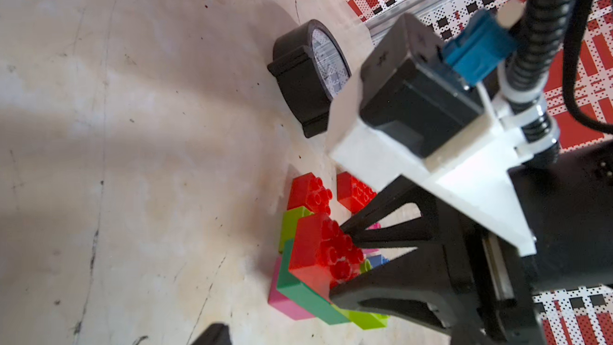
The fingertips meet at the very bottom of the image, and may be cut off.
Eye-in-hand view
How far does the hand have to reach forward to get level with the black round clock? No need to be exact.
23 cm
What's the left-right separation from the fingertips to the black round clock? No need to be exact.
left by 2 cm
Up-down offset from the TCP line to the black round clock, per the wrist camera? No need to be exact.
up by 2 cm
